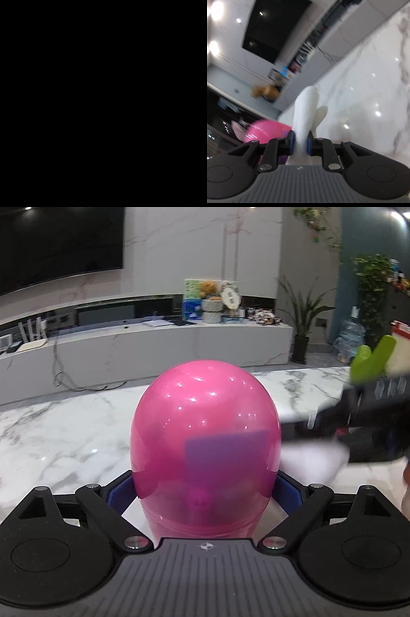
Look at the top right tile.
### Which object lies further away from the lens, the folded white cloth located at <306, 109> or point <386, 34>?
Point <386, 34>

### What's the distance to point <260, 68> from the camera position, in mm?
Approximately 2077 mm

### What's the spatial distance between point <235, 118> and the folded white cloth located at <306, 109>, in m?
Approximately 3.258 m

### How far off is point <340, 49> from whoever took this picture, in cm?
Approximately 124.8 cm

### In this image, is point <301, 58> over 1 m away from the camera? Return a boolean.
True

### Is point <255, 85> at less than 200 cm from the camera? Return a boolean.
False

